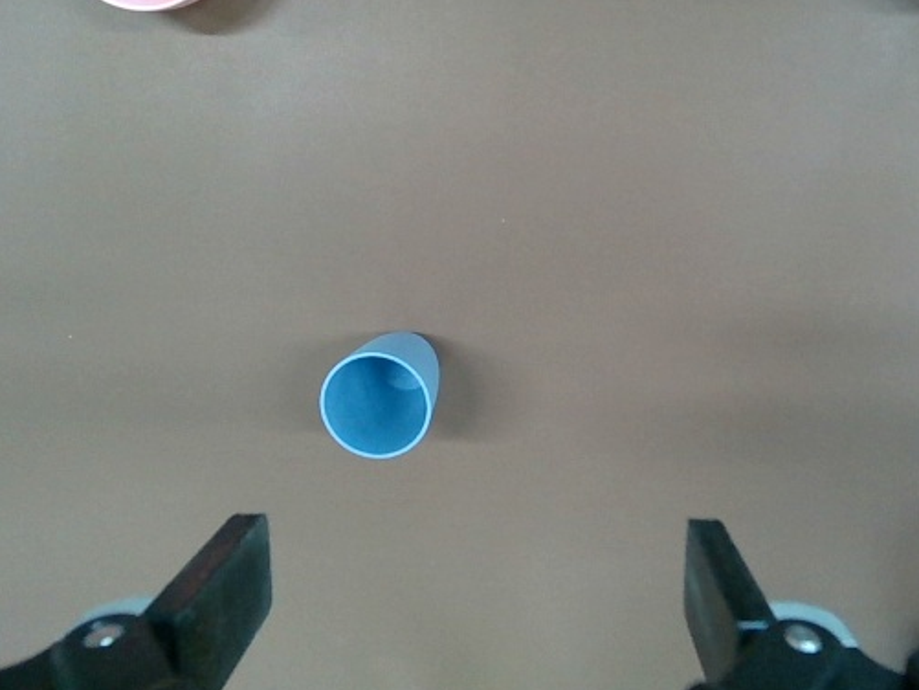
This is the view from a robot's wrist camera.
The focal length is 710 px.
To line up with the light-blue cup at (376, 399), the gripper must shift left.
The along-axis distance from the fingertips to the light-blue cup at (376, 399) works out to 398 mm.
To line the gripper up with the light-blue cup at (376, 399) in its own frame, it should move 109 mm left and 84 mm down.
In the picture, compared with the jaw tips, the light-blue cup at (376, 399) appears higher.
